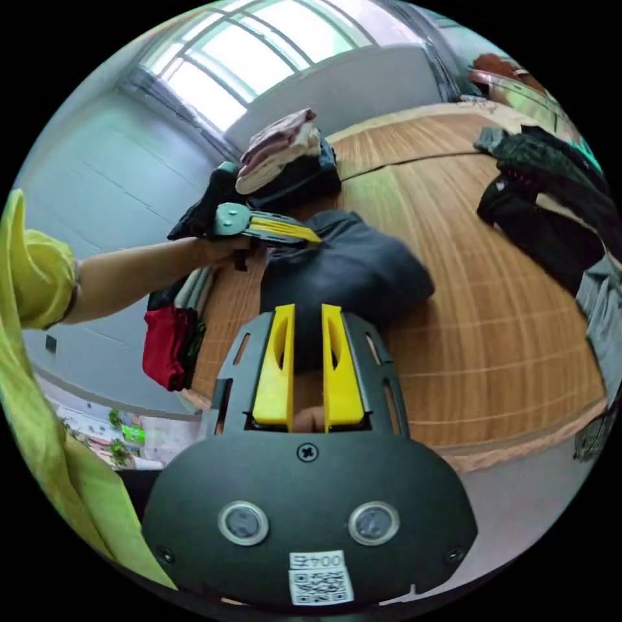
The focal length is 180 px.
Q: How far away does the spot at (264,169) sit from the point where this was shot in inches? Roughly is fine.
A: It's about 18 in away.
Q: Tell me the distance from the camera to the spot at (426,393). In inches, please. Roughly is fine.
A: Depth: 9 in.
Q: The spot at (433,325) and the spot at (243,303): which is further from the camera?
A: Farther: the spot at (243,303)
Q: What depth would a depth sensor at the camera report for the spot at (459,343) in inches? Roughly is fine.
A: Depth: 9 in.
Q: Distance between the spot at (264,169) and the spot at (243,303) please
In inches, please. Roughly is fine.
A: roughly 18 in
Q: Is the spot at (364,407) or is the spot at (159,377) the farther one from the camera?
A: The spot at (159,377) lies farther out.
